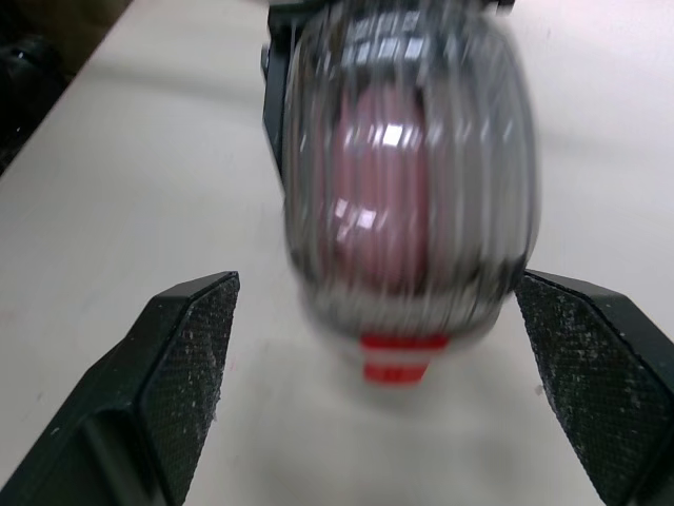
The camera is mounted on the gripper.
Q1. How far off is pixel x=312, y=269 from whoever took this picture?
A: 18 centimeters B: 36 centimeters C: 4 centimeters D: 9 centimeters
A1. D

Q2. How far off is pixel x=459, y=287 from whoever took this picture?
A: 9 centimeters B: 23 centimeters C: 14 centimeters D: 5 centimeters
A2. A

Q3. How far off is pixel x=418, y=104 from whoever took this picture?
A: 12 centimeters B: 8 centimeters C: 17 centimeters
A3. B

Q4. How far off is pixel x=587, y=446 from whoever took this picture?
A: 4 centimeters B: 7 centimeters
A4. B

